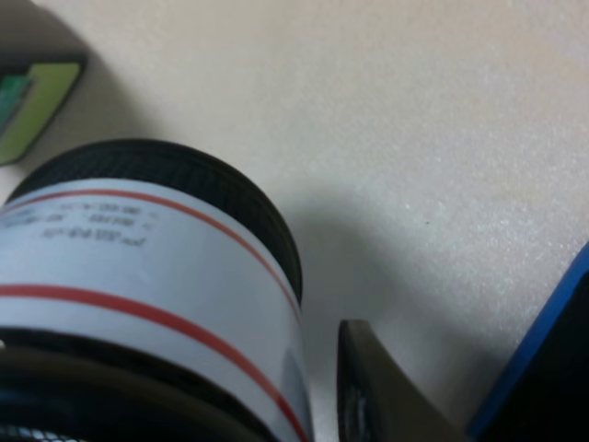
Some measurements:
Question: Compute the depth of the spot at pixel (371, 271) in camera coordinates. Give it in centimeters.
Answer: 23

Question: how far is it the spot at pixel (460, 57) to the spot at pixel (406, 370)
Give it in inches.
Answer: 5

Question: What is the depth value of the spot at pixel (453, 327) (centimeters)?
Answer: 23

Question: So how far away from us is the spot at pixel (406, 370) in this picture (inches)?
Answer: 9

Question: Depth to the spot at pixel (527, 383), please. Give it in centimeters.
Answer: 21

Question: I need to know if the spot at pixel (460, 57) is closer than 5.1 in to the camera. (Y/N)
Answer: N

